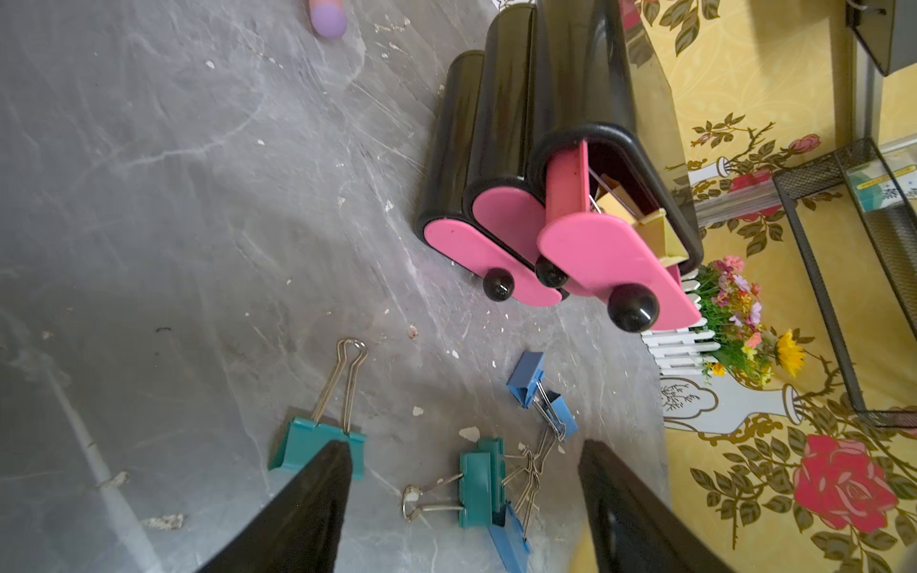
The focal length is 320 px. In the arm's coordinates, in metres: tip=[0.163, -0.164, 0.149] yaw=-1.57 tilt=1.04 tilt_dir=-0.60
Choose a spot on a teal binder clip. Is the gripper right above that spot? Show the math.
Teal binder clip: pixel (310, 434)
Spot straight below the gripper: (298, 426)
Gap right in the image ≈ 0.007 m
Gap up in the image ≈ -0.004 m
Image right, in the arm's axes = (cos(yaw), sin(yaw)) = (cos(-1.57), sin(-1.57)) = (0.001, -1.000)
Image up, in the arm's axes = (-sin(yaw), cos(yaw)) = (1.000, 0.001)
Move = gap right × image right + gap up × image up = 0.007 × (0.001, -1.000) + (-0.004) × (1.000, 0.001) = (-0.004, -0.007) m
New position = tip + move = (0.163, -0.164) + (-0.004, -0.007) = (0.159, -0.171) m
Distance to move = √((-0.004)² + (-0.007)²) = 0.008 m
Lined up (within 0.02 m)? 0.008 < 0.02, so yes
